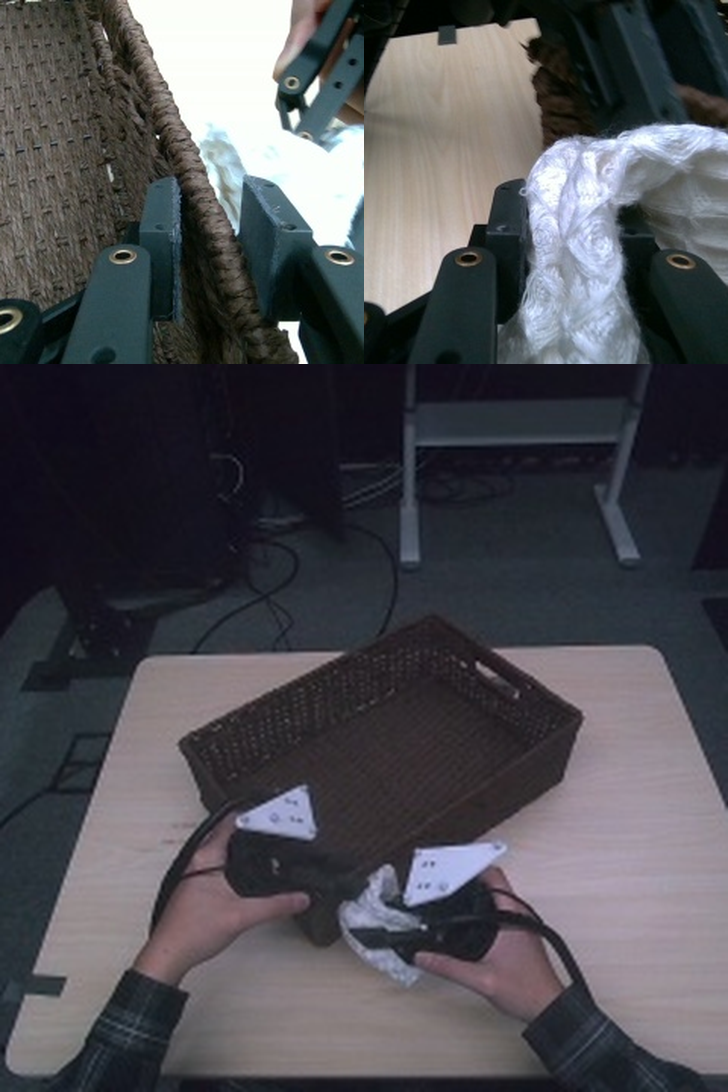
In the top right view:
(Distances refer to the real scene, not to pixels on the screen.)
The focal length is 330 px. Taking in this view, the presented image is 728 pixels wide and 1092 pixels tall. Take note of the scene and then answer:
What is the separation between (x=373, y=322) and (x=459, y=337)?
0.057ft

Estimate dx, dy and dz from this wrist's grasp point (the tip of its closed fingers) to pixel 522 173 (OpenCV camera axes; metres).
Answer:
(-0.018, -0.013, 0.125)

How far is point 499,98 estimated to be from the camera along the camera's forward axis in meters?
0.299

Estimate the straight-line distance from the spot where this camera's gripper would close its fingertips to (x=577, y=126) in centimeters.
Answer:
2.8

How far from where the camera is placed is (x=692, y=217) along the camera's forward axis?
0.085m

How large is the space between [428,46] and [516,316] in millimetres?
363

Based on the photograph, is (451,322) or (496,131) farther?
(496,131)

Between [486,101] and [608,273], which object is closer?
[608,273]

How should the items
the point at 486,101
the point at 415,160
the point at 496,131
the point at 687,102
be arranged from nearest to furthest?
the point at 687,102 < the point at 415,160 < the point at 496,131 < the point at 486,101

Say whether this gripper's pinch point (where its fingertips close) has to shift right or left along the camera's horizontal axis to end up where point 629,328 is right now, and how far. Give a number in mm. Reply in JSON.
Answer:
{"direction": "right", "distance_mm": 17}

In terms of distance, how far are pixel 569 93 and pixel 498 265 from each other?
6.3 cm

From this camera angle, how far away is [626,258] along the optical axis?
0.078 m

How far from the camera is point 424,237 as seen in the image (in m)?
0.200

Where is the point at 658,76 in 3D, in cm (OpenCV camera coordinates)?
(2.7, -2.5, 8.1)

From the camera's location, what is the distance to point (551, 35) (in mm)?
91

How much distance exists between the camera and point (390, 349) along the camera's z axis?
59 mm

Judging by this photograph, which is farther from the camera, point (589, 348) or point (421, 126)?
point (421, 126)

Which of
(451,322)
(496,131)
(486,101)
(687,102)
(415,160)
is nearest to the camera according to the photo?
(451,322)

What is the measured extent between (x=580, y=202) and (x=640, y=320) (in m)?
0.030

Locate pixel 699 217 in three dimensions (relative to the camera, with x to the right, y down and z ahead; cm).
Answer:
(3.8, 0.9, 8.4)

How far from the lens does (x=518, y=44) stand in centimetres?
36.7

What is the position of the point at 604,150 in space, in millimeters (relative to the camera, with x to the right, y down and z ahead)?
(13, -7, 76)

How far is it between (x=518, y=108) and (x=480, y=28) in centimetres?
17.0

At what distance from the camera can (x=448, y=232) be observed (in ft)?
0.666

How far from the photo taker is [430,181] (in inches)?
9.10

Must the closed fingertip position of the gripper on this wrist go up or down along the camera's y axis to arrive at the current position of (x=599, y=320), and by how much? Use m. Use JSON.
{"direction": "down", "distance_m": 0.022}

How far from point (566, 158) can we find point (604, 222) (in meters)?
0.021
